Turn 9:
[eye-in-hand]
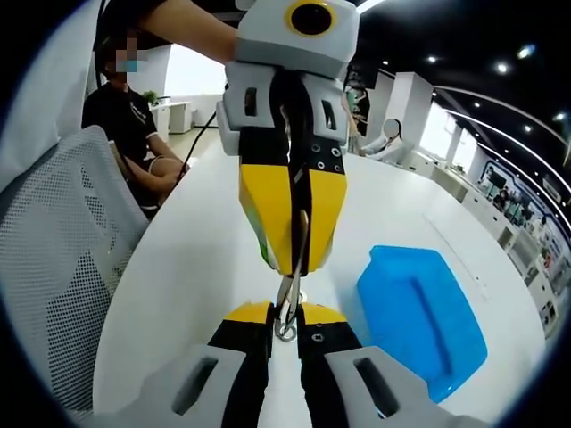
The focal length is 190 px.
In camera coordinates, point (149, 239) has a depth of 18.5 centimetres.
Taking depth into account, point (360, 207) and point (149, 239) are 36.0 centimetres apart.
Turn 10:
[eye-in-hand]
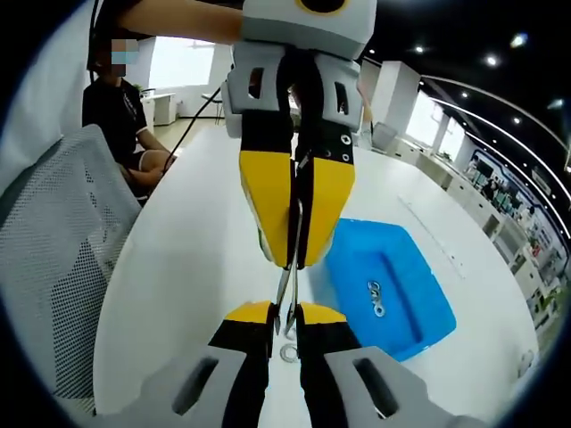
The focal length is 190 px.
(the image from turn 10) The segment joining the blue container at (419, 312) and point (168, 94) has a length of 444.0 centimetres.
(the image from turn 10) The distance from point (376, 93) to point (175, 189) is 484.0 centimetres.
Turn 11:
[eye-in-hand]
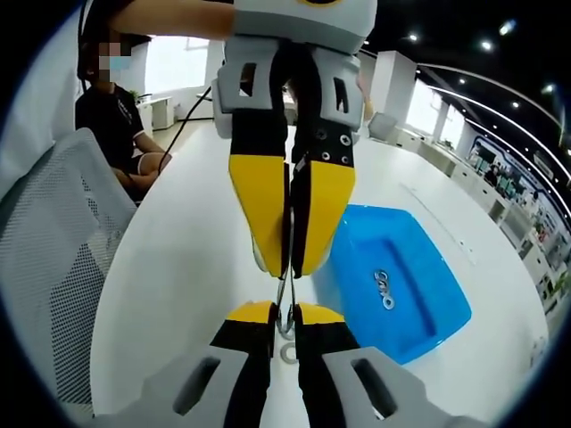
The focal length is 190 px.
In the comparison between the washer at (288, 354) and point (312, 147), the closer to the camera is point (312, 147).
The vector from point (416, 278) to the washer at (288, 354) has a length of 17.4 centimetres.
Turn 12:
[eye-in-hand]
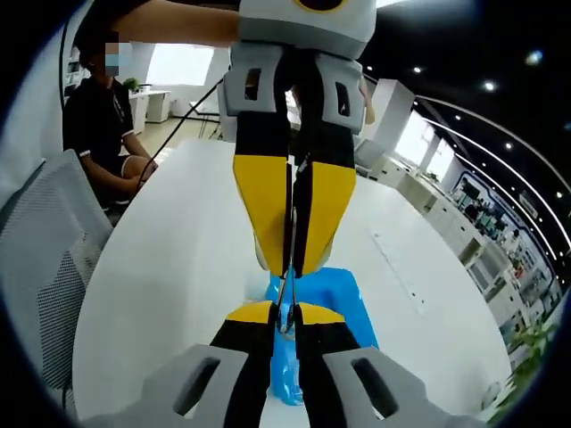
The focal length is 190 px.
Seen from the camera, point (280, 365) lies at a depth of 15.2 centimetres.
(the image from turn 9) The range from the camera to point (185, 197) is 27.1 centimetres.
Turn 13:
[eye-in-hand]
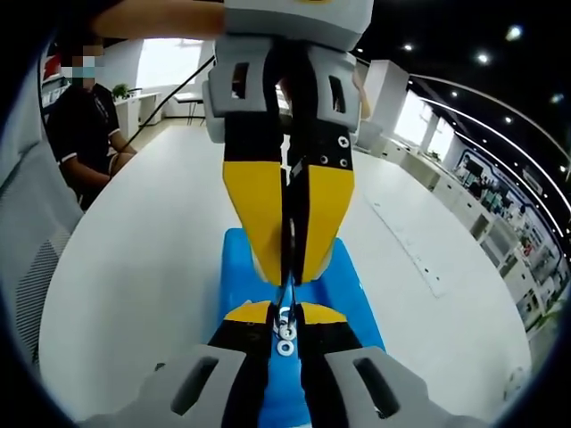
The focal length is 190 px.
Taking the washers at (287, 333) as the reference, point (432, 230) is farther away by 26.0 centimetres.
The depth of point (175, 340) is 11.7 centimetres.
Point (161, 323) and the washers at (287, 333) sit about 11.7 centimetres from each other.
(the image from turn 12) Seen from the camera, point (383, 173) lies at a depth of 332.5 centimetres.
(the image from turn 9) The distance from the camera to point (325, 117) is 9.6 centimetres.
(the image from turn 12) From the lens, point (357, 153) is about 205.2 centimetres away.
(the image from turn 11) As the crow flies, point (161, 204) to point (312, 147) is 25.1 centimetres.
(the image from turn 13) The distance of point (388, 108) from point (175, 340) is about 469.1 centimetres.
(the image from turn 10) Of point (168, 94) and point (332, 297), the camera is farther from point (168, 94).
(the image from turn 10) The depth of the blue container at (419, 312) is 16.9 centimetres.
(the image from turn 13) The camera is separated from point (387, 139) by 304.0 centimetres.
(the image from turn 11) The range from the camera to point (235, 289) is 16.1 centimetres.
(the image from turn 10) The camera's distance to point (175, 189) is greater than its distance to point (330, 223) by 19.8 centimetres.
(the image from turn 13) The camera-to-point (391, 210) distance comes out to 41.7 centimetres.
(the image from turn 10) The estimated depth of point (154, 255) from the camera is 17.4 centimetres.
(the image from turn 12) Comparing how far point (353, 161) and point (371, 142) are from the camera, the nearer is point (353, 161).
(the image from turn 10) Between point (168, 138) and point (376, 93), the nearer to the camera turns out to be point (168, 138).
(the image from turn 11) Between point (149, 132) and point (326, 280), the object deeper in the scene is point (149, 132).
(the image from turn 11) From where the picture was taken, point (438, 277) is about 15.2 centimetres away.
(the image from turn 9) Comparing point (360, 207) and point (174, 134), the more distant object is point (174, 134).
